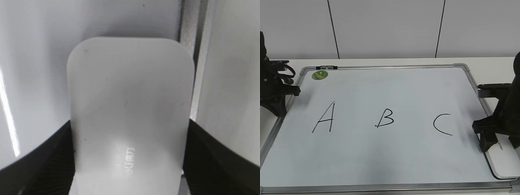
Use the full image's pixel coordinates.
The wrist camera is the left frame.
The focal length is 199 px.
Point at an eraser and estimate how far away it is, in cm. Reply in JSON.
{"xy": [130, 114], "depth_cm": 9.6}
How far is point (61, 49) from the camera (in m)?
0.128
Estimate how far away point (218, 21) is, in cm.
12.8
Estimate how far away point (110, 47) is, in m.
0.087
